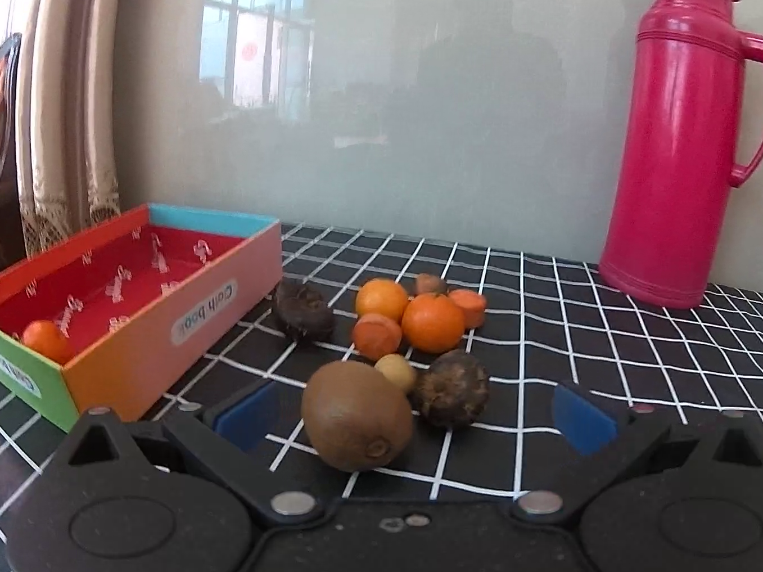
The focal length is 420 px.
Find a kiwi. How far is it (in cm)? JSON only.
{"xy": [357, 418], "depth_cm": 17.3}
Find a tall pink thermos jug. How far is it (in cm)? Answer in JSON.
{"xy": [679, 176], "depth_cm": 34.6}
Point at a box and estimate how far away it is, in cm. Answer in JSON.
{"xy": [141, 291], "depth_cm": 31.7}
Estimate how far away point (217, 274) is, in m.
0.256
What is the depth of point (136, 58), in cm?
51.8
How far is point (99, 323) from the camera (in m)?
0.261
